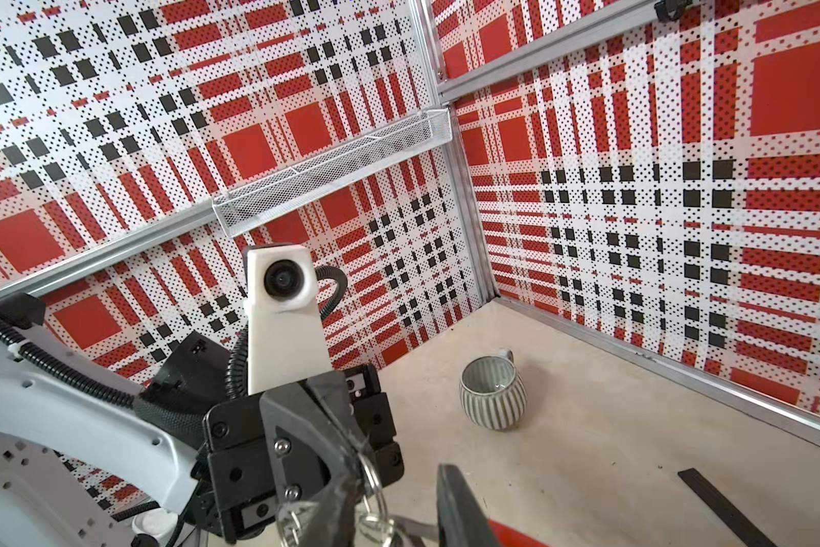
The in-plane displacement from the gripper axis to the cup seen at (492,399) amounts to 0.147 metres right and 0.258 metres down.
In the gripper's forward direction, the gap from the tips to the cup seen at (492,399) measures 0.321 metres.
